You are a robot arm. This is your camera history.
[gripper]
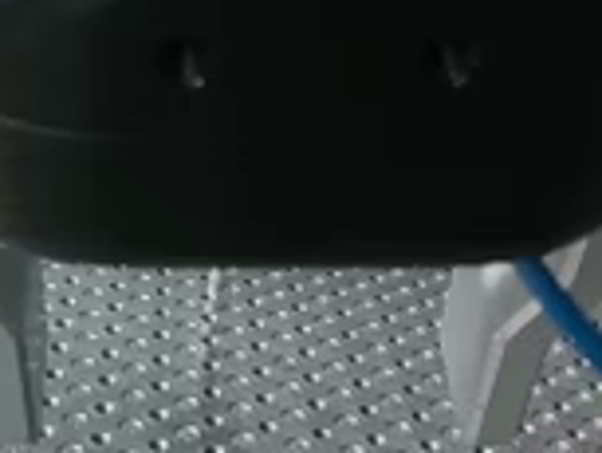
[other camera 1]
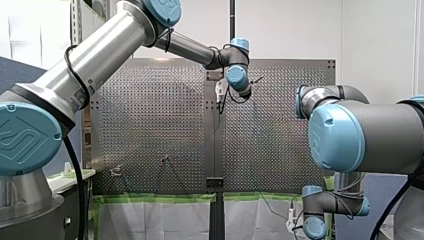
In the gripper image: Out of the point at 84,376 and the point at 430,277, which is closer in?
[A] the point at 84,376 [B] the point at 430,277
[A]
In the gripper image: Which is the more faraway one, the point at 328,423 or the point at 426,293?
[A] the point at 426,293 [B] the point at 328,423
[A]
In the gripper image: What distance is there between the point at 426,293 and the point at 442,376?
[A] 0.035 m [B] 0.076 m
[B]
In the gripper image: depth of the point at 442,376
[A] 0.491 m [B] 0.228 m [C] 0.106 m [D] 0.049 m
[A]
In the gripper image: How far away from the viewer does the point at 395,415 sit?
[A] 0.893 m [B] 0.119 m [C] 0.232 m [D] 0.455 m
[D]
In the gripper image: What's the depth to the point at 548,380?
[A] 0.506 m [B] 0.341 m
[A]
